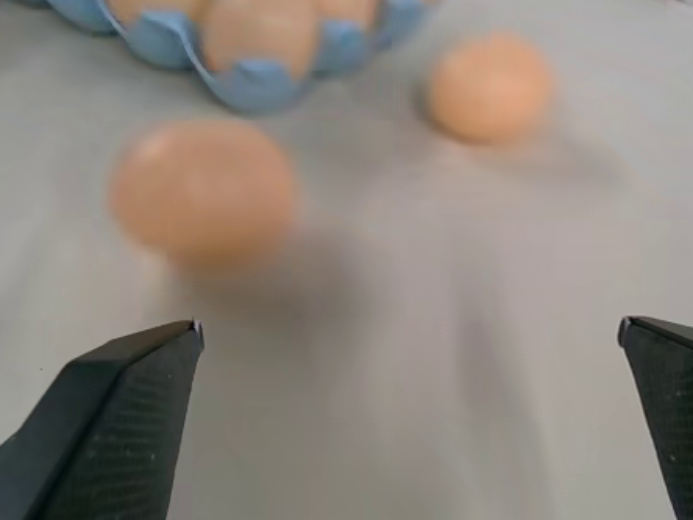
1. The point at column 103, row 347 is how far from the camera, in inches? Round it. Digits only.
3
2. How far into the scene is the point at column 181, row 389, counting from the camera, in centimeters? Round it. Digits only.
9
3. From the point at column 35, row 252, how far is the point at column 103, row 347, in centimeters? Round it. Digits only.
13
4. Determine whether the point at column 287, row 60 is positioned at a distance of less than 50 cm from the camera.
yes
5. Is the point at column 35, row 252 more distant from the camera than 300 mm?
no
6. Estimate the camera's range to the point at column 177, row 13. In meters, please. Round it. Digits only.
0.24
